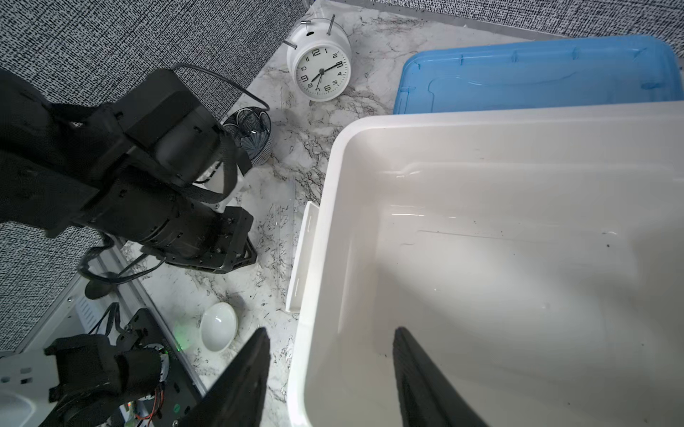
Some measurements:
**Sideways and up-down adjustment to point the claw at the white alarm clock?**
Move the gripper 1.5 cm left and 12.1 cm up.

**By how much should the gripper move forward to bring its tips level with the white alarm clock?**
Looks like 38.4 cm.

